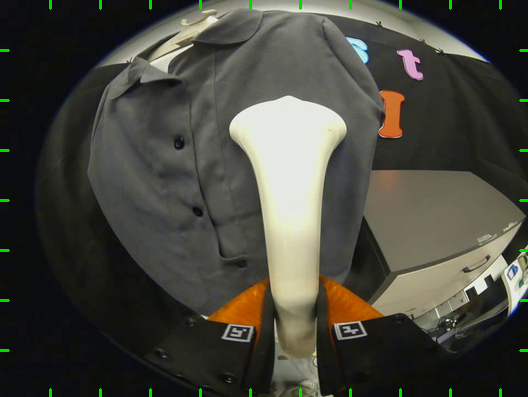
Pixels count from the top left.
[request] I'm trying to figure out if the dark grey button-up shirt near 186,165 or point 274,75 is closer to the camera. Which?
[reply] point 274,75
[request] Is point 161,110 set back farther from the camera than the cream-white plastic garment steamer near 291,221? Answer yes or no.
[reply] yes
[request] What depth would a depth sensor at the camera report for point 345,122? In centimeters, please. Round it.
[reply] 16
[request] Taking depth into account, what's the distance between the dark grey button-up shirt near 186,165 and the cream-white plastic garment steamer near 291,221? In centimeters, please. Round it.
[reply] 16
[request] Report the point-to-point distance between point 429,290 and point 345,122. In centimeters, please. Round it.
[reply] 41
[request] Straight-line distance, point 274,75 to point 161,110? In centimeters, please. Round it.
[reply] 15
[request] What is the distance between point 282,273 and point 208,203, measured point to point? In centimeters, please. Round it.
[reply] 15
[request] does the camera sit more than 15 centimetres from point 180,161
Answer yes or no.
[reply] yes
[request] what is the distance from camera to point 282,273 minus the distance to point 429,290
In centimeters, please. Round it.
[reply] -10
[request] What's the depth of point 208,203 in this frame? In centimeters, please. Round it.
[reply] 22
